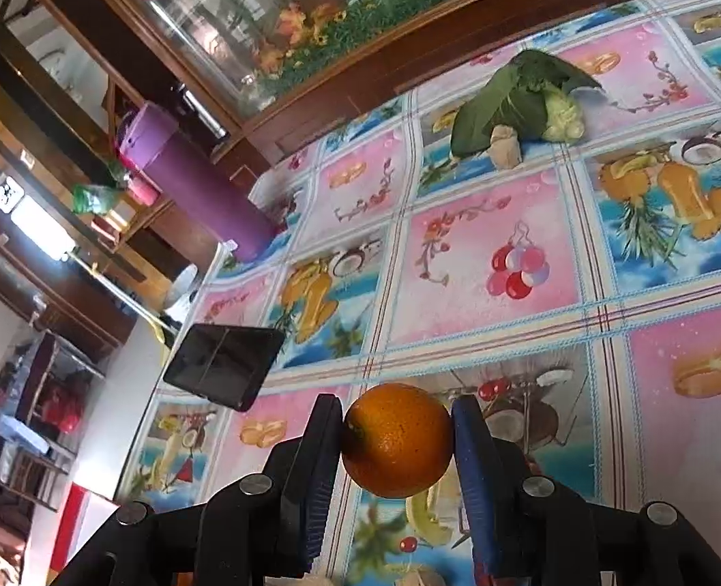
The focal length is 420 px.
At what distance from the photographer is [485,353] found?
0.218m

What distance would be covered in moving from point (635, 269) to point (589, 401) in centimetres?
7.8

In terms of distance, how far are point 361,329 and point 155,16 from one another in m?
1.470

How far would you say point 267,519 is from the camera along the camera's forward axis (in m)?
0.075

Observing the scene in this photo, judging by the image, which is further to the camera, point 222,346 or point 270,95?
point 270,95

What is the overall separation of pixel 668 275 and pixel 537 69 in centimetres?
18.0

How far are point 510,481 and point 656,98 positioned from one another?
1.067 feet

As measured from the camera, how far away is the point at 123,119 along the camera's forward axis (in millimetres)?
1556

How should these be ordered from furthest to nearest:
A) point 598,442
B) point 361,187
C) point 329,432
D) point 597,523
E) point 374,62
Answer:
1. point 374,62
2. point 361,187
3. point 598,442
4. point 329,432
5. point 597,523

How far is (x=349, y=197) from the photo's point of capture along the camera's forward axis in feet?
1.447

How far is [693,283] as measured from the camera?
0.159 m

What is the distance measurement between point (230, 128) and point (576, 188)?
1.373 metres

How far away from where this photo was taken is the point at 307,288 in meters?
0.375

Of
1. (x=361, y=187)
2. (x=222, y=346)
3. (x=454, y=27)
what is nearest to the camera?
(x=222, y=346)

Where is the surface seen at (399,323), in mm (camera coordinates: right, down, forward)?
(25, 20, 275)

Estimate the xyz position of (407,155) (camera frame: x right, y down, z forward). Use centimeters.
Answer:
(4.7, -14.2, 41.4)

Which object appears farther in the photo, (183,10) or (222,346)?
(183,10)

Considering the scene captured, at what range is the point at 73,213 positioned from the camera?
1832mm

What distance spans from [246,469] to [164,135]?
0.341 m

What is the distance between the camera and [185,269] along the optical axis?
6.794 feet

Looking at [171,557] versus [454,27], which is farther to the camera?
[454,27]

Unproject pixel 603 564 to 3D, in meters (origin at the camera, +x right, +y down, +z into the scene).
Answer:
(0.047, 0.054, 0.059)

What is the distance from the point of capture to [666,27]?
24.7cm
